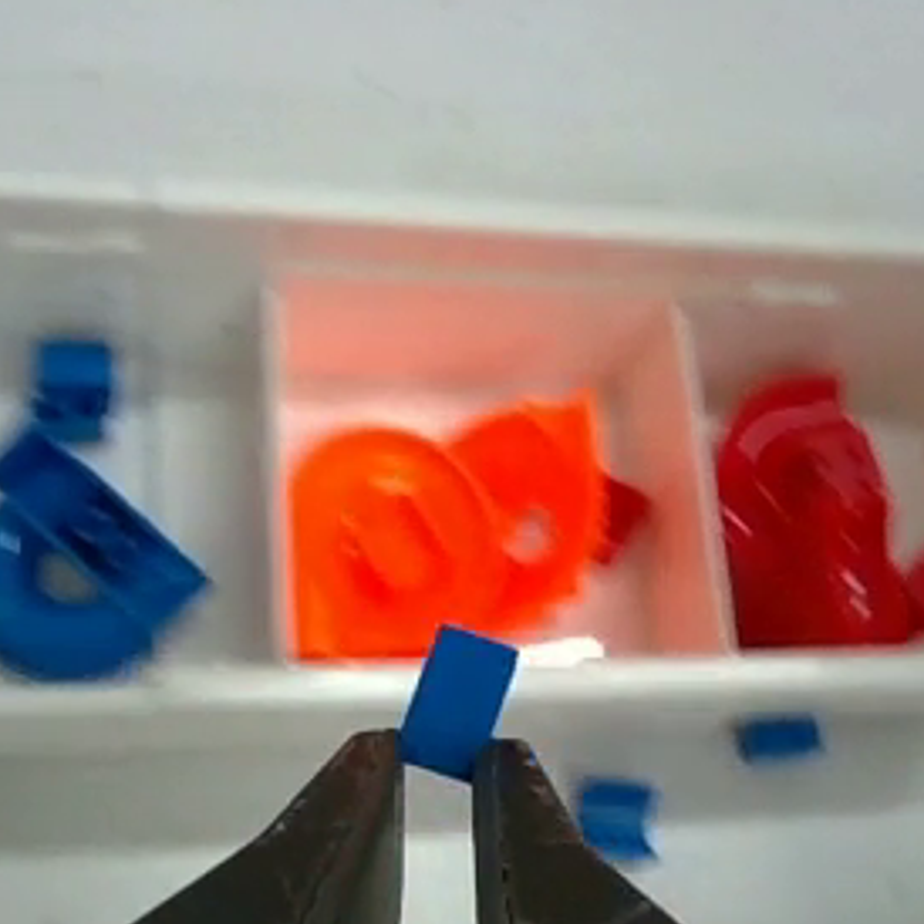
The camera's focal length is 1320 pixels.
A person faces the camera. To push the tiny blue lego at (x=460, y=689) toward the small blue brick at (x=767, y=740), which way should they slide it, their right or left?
left
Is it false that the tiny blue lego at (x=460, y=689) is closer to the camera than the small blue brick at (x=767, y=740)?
no
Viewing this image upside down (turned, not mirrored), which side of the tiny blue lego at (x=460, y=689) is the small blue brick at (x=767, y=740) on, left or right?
left
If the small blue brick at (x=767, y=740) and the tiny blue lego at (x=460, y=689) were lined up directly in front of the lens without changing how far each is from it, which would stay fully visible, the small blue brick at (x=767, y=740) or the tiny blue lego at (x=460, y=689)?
the tiny blue lego
